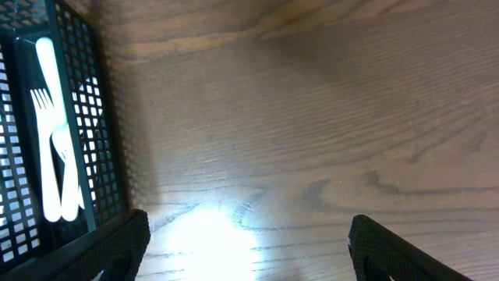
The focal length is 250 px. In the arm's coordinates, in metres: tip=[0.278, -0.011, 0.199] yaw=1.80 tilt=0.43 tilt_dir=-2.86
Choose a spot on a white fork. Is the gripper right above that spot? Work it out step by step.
White fork: pixel (42, 102)
Going straight down, the gripper lands at: (251, 169)
Error right in the picture ≈ -0.248 m
Error up in the picture ≈ 0.076 m
Picture right, in the arm's axes = (cos(yaw), sin(yaw)) = (cos(1.80), sin(1.80)) = (-0.227, 0.974)
Picture up, in the arm's axes = (-sin(yaw), cos(yaw)) = (-0.974, -0.227)
Move = error right * picture right + error up * picture up = -0.248 * (-0.227, 0.974) + 0.076 * (-0.974, -0.227) = (-0.018, -0.259) m
New position = tip + move = (0.278, -0.011) + (-0.018, -0.259) = (0.260, -0.270) m
Distance to move = sqrt((-0.018)^2 + (-0.259)^2) = 0.260 m
Lined up (within 0.02 m)? 0.260 >= 0.02, so no
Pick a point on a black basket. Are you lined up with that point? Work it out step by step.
Black basket: pixel (33, 19)
Going straight down, the gripper lands at: (251, 169)
Error right in the picture ≈ -0.251 m
Error up in the picture ≈ 0.170 m
Picture right, in the arm's axes = (cos(yaw), sin(yaw)) = (cos(1.80), sin(1.80)) = (-0.227, 0.974)
Picture up, in the arm's axes = (-sin(yaw), cos(yaw)) = (-0.974, -0.227)
Move = error right * picture right + error up * picture up = -0.251 * (-0.227, 0.974) + 0.170 * (-0.974, -0.227) = (-0.109, -0.283) m
New position = tip + move = (0.278, -0.011) + (-0.109, -0.283) = (0.169, -0.294) m
Distance to move = sqrt((-0.109)^2 + (-0.283)^2) = 0.303 m
Lined up (within 0.02 m)? 0.303 >= 0.02, so no
